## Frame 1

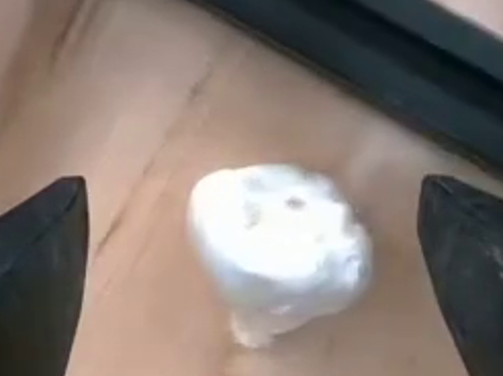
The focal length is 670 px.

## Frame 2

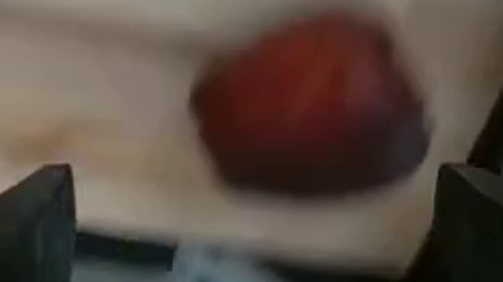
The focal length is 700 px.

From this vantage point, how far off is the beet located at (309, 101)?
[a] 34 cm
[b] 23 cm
[b] 23 cm
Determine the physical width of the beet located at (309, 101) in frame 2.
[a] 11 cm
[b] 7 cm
[b] 7 cm
